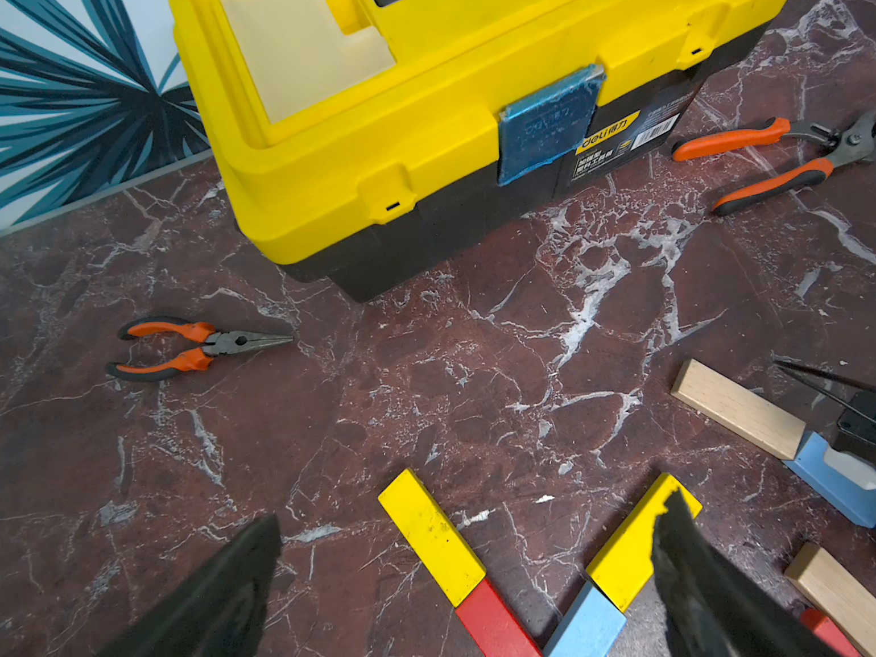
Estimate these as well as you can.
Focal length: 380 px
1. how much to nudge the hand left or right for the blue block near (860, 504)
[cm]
Something like 28.2 centimetres right.
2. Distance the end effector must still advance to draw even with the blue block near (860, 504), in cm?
12.2 centimetres from the fingertips.
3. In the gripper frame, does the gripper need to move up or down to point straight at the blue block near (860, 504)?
Go down.
